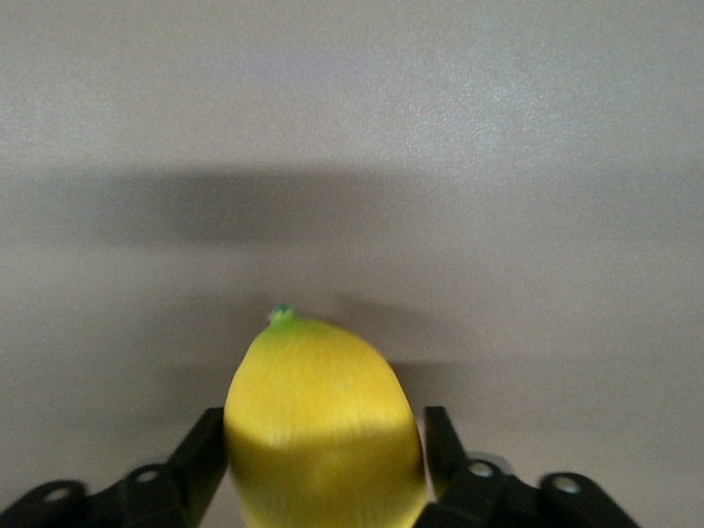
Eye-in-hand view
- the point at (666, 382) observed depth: 0.174 metres
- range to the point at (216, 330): 0.174 metres
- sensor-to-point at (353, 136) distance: 0.156 metres
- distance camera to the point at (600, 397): 0.176 metres
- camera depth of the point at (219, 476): 0.140 metres
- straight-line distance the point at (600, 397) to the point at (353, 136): 0.147 metres
